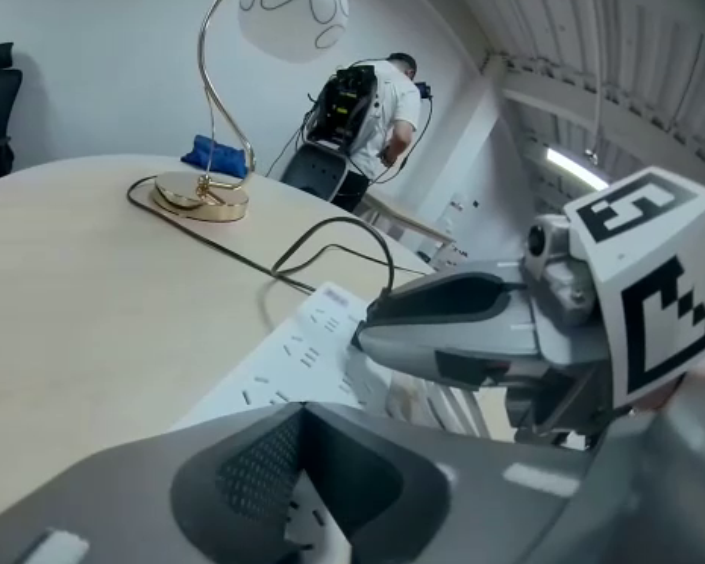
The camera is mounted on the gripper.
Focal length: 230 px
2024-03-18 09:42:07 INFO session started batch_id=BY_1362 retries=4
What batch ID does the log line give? The batch ID in the log line is BY_1362.
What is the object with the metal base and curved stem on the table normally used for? Lighting
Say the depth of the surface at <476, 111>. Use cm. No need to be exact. ~213 cm
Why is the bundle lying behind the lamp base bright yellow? It isn't yellow; it's blue.
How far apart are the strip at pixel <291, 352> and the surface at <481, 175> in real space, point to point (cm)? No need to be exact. ~402 cm
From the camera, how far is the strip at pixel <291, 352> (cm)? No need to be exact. ~13 cm
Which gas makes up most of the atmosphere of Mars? Carbon dioxide
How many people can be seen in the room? One
